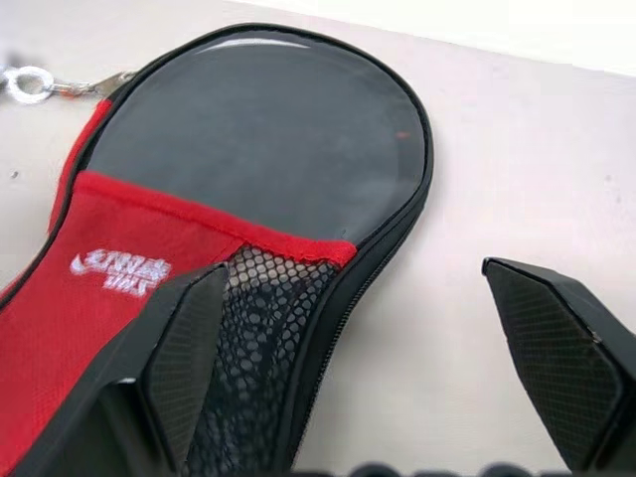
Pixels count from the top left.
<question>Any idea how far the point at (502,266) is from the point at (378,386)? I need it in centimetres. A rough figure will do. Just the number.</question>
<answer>8</answer>
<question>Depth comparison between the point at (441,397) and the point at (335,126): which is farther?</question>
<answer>point at (335,126)</answer>
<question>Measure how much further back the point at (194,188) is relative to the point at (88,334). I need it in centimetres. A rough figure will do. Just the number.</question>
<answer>5</answer>
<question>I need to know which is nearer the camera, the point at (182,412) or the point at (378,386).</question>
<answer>point at (182,412)</answer>
